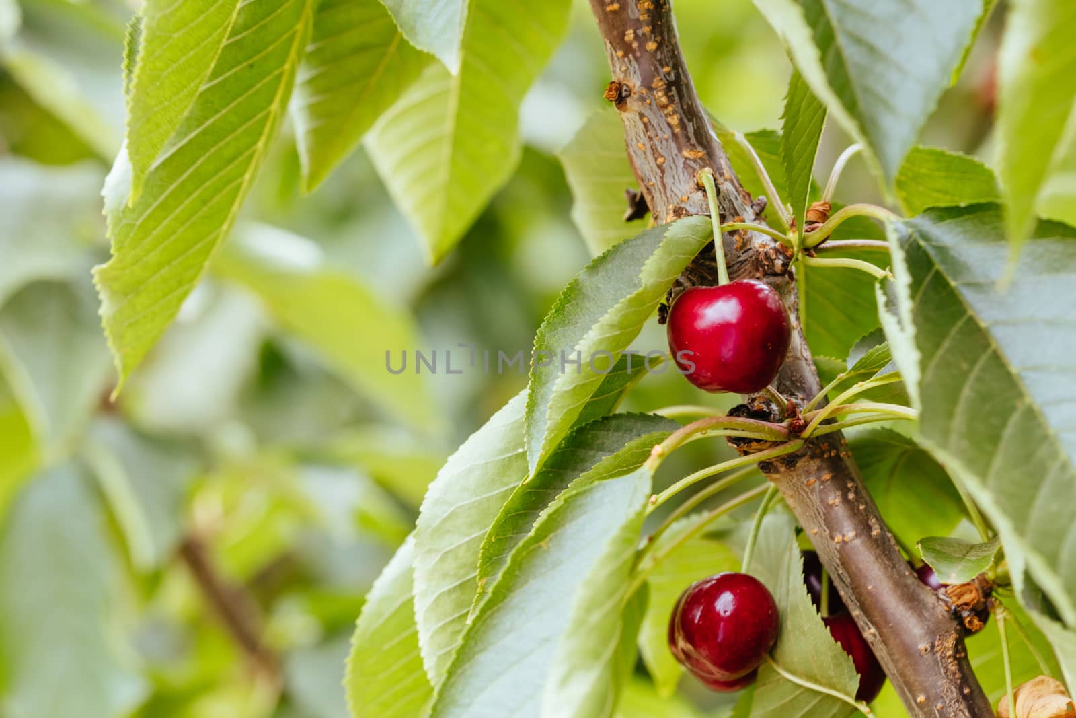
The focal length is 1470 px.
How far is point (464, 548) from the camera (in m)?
0.274
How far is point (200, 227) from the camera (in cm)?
28.8
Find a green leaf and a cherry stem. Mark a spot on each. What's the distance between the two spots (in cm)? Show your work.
Green leaf: pixel (462, 529), depth ~ 27.5 cm
Cherry stem: pixel (722, 468), depth ~ 26.5 cm
Difference across the image ~ 4.9 cm
Depth difference = 27.5 - 26.5 = 1.0 cm
Total distance = sqrt(difference across the image**2 + depth difference**2) = sqrt(4.9**2 + 1.0**2) = 5.0 cm
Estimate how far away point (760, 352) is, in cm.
25.1
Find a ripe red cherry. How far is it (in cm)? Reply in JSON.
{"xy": [729, 336], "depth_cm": 24.8}
